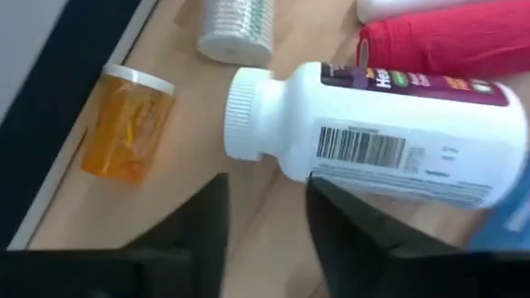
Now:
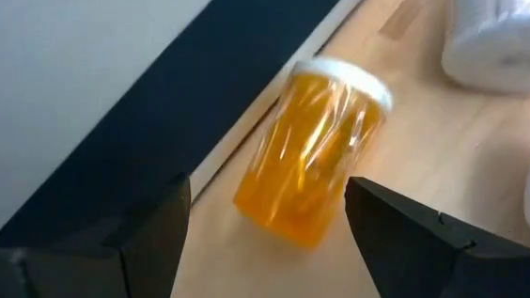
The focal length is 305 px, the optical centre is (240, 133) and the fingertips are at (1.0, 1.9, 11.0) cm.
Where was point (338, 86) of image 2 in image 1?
[129, 84]
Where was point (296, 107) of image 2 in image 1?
[107, 98]
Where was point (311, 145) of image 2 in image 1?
[123, 118]
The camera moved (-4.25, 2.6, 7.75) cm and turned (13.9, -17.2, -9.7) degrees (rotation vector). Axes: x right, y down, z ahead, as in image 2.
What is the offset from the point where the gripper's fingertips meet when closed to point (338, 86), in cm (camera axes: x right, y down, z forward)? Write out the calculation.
In image 1: (129, 84)
Lens distortion: small
With the camera's turn undone = (129, 84) rotated by (-13.9, 17.2, 9.7) degrees = (229, 150)
Disparity in x = 229 - 338 = -109 px
Pixels from centre = 229 - 240 = -11 px
Depth = (focal length * move right - pixels from centre * move ahead) / disparity = (305 * (-4.25) - (-11) * 7.75) / (-109) = (-1296.25 - (-85.25)) / (-109) = -1211 / (-109) = 11.1 cm
Right of the camera = (x - centre x) * depth / focal length = (338 - 240) * 11.1 / 305 = 3.6 cm
Down from the camera = (y - centre y) * depth / focal length = (86 - 133) * 11.1 / 305 = -1.7 cm
From the fingertips = (right, down, depth) - fingertips = (3.6, -1.7, 11.1) - (1.0, 1.9, 11.0) = (2.6, -3.6, 0.1) cm
Between the fingers? no
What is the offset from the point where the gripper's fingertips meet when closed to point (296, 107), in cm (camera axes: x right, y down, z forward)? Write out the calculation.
In image 1: (107, 98)
Lens distortion: small
With the camera's turn undone = (107, 98) rotated by (-13.9, 17.2, 9.7) degrees = (207, 160)
Disparity in x = 207 - 296 = -89 px
Pixels from centre = 207 - 240 = -33 px
Depth = (focal length * move right - pixels from centre * move ahead) / disparity = (305 * (-4.25) - (-33) * 7.75) / (-89) = (-1296.25 - (-255.75)) / (-89) = -1040.5 / (-89) = 11.7 cm
Right of the camera = (x - centre x) * depth / focal length = (296 - 240) * 11.7 / 305 = 2.1 cm
Down from the camera = (y - centre y) * depth / focal length = (107 - 133) * 11.7 / 305 = -1.0 cm
From the fingertips = (right, down, depth) - fingertips = (2.1, -1.0, 11.7) - (1.0, 1.9, 11.0) = (1.1, -2.9, 0.7) cm
Between the fingers? no
